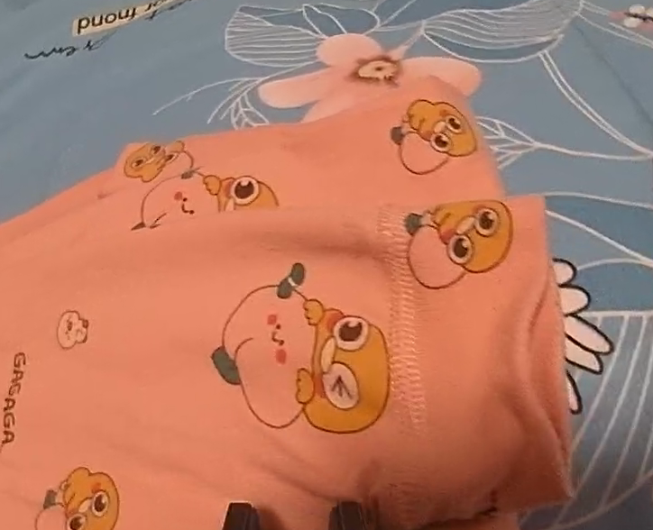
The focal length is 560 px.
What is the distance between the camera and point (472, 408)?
108 mm

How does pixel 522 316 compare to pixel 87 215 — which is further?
pixel 87 215

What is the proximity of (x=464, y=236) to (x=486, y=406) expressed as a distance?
0.04 meters

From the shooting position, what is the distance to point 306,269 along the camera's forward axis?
0.475 ft

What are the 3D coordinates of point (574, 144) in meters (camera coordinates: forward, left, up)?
(0.167, -0.080, 0.042)

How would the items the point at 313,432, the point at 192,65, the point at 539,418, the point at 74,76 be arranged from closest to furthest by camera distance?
1. the point at 539,418
2. the point at 313,432
3. the point at 192,65
4. the point at 74,76

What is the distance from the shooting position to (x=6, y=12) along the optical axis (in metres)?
0.40

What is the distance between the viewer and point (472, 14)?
22.8 centimetres

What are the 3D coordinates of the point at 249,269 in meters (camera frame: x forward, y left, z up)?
(0.151, 0.021, -0.001)

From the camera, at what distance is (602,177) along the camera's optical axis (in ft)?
0.51

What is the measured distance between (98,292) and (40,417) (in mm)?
43

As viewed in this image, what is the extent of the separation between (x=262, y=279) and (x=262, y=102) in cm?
10.6

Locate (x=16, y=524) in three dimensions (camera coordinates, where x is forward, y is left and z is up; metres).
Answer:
(0.125, 0.087, -0.069)

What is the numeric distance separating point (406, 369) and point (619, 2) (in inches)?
8.16

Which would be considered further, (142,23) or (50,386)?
(142,23)

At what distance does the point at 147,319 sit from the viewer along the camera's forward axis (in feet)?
0.50

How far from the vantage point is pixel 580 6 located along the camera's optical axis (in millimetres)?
214

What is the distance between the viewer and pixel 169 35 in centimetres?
29.7

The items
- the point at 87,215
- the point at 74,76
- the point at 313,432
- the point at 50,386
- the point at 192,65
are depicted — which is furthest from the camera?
the point at 74,76

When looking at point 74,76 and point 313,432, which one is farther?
point 74,76

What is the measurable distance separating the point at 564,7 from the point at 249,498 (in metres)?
0.23

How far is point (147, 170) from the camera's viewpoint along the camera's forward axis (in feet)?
0.66

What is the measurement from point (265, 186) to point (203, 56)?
137 mm
